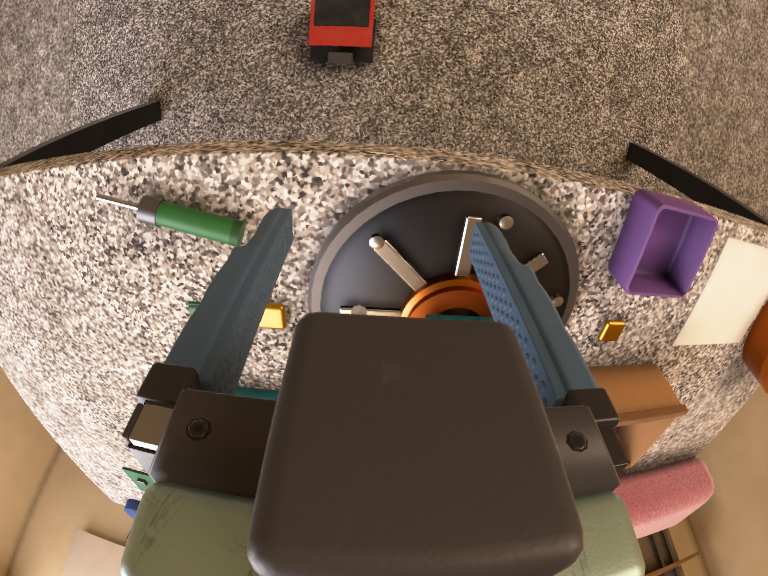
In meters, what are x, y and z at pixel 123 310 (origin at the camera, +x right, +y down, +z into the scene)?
(-0.318, 0.027, 0.383)

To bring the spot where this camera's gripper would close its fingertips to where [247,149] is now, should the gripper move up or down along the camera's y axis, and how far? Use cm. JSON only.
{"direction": "up", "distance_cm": 9.5}

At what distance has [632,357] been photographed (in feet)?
1.452

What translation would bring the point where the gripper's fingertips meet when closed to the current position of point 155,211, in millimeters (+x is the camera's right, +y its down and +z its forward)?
(-204, -43, 122)

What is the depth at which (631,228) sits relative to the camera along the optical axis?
1.020ft

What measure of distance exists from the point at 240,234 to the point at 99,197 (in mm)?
156

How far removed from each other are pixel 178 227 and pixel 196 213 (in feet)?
0.070

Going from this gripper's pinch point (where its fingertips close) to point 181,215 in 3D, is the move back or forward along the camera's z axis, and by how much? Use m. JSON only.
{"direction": "forward", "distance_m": 0.129}

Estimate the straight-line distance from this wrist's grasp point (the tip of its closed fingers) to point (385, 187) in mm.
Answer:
144

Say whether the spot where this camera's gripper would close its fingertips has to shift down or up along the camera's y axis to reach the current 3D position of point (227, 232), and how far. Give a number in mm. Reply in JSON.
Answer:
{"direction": "up", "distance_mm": 23}

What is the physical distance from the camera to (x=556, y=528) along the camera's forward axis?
2.7 centimetres

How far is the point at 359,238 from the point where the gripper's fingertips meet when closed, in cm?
14.9

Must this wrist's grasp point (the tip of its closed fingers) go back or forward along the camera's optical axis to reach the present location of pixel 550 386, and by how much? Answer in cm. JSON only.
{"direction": "back", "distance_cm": 8.1}

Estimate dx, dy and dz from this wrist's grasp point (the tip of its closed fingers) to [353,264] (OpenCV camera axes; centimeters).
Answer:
(-2.6, 0.5, 16.0)

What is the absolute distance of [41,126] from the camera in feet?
2.822

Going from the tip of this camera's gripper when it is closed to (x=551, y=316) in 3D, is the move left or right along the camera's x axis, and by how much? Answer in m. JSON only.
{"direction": "right", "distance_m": 0.052}

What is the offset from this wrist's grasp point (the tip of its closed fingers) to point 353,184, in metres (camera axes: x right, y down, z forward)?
(-0.025, -0.061, 0.142)

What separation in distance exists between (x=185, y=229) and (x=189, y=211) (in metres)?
0.016

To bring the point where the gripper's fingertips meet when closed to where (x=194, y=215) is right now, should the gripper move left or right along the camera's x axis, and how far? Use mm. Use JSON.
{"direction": "left", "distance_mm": 167}

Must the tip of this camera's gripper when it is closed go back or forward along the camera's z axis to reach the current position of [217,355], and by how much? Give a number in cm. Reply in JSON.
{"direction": "back", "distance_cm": 8.2}
